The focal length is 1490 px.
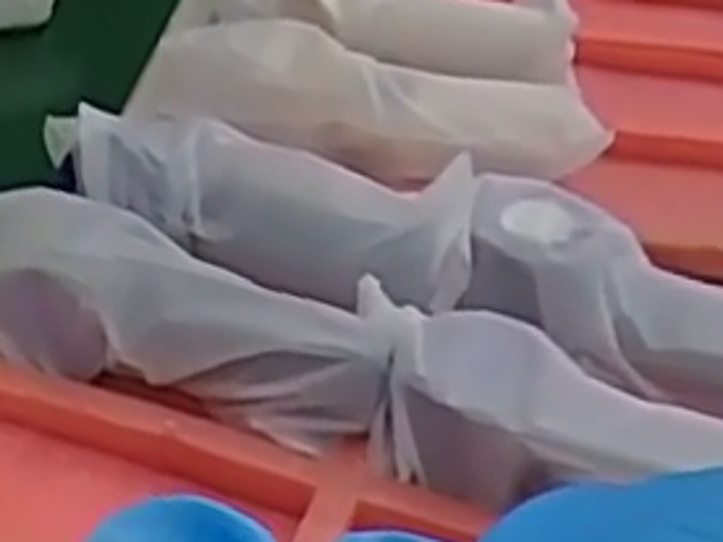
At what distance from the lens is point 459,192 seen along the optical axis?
59.3cm

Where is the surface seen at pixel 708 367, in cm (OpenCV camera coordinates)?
(12.8, 3.7, 57.8)

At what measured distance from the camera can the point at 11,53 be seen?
81.6cm

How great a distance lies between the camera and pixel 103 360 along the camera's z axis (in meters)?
0.546

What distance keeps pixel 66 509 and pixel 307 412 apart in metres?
0.093

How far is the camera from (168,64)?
689mm

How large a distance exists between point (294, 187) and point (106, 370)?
10.5 centimetres

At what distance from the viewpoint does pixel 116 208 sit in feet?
1.903

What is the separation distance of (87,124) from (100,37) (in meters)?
0.277

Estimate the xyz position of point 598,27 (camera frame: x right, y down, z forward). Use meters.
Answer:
(0.129, -0.134, 0.862)

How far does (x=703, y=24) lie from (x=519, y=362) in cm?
42.2

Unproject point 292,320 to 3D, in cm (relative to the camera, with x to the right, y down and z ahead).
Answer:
(-2.5, 1.8, 53.3)

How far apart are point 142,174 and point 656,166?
289 mm

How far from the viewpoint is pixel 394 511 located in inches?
20.45

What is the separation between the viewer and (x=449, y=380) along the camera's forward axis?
0.516 m

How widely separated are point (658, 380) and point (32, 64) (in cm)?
40.7

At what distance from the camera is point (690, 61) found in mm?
864

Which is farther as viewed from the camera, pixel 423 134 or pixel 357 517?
pixel 423 134

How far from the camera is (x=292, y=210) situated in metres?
0.585

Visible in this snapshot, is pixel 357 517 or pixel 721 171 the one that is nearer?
pixel 357 517
